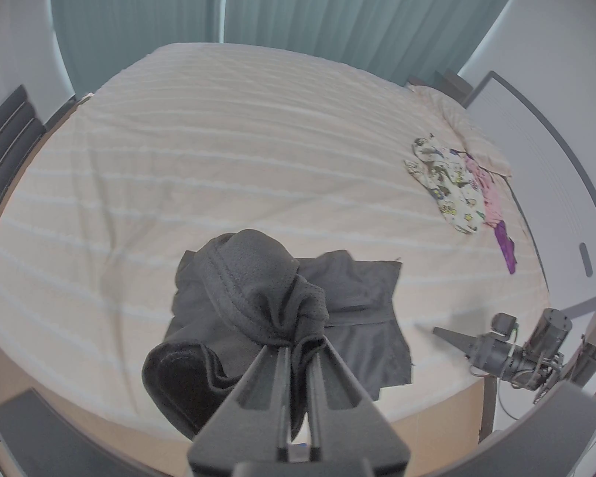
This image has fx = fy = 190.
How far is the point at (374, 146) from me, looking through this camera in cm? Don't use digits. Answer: forty-nine centimetres
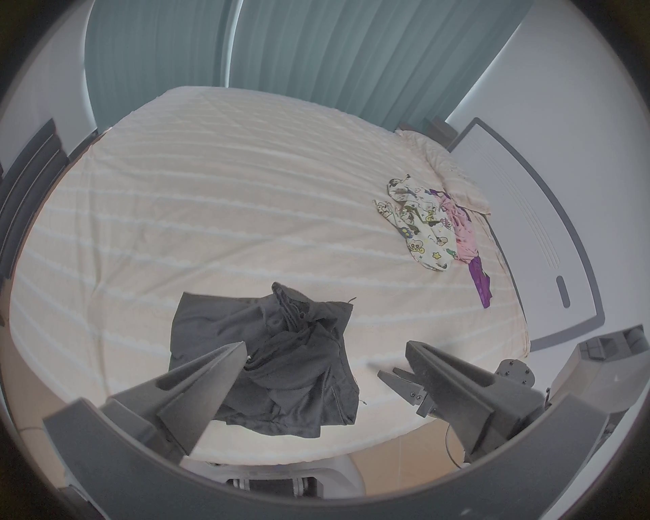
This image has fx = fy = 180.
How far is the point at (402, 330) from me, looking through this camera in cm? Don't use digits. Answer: thirty-four centimetres
